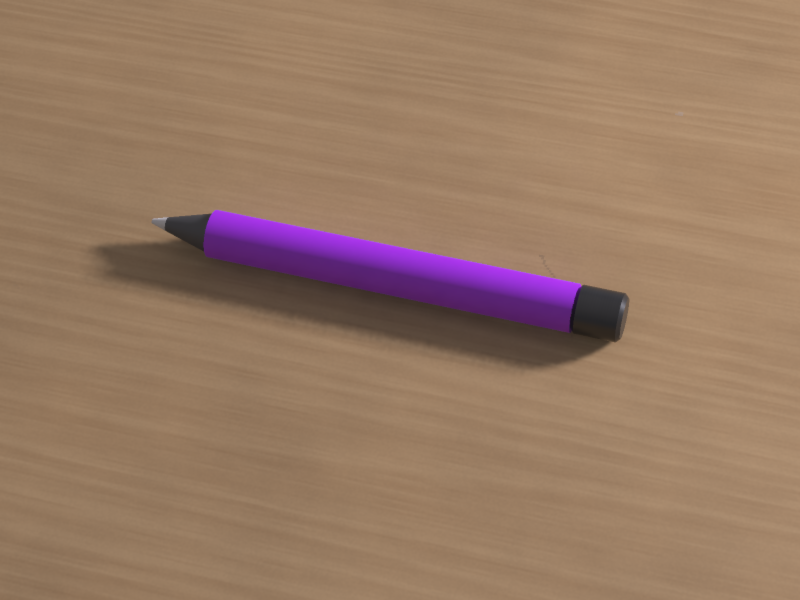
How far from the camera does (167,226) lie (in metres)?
0.511

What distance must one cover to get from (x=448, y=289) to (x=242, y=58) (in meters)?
0.107

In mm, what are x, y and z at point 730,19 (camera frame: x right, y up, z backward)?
(92, 78, -552)

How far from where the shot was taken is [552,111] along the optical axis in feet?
1.758

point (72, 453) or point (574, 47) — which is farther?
point (574, 47)

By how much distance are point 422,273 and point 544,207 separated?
4.4 centimetres

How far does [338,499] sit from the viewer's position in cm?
46.9

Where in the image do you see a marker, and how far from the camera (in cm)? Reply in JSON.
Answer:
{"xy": [405, 273], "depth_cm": 49.3}

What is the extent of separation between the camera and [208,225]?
1.654 feet

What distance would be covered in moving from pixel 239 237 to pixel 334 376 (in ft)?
0.146

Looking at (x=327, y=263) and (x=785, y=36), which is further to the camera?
(x=785, y=36)

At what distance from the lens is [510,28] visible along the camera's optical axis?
55.5 centimetres

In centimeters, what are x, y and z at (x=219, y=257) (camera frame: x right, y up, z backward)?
(-4.6, 1.1, -50.7)

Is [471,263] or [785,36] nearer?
[471,263]

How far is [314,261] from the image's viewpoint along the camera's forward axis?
0.498 metres

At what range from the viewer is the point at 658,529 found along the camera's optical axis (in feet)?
1.506

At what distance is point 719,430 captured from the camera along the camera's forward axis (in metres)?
0.474

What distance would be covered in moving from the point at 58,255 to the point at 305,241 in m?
0.068
